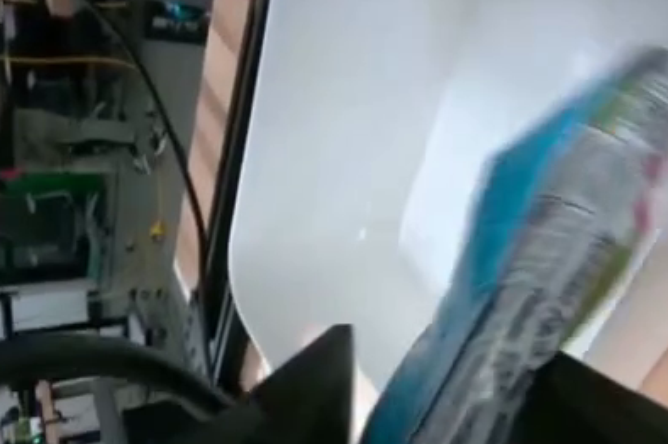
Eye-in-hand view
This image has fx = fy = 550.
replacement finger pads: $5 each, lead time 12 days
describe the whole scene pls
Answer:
A dark gripper at the bottom of the frame is holding a blurry, shiny package in blue, grey and green. Behind it is a white container with a rounded corner on a wooden surface. On the left is a cluttered room with cables and equipment on a grey floor.
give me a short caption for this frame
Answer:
Gripper holding a package over a white bin
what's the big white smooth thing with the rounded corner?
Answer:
It looks like a white plastic bin or tray.
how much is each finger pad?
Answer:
$5
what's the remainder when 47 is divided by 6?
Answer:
The remainder is 5, since 6 times 7 is 42.
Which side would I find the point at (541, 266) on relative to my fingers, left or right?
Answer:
right
